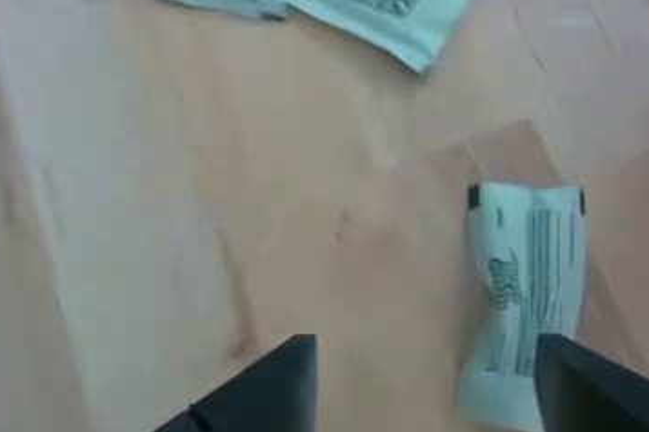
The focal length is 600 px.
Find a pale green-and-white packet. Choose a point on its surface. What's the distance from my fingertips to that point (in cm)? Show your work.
Where the fingertips would meet: at (443, 368), depth ≈ 10.9 cm
Pale green-and-white packet: at (526, 222), depth ≈ 14.9 cm
Ahead = object depth - fingertip depth = 14.9 - 10.9 = 4.0 cm
Right of the fingertips ≈ 2.5 cm
Down from the fingertips ≈ -3.0 cm
Total distance = √(ahead² + right² + down²) = √(4.0² + 2.5² + (-3.0)²) = 5.6 cm
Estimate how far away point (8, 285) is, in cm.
15.6
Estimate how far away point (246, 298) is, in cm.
15.2
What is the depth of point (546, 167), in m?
0.15
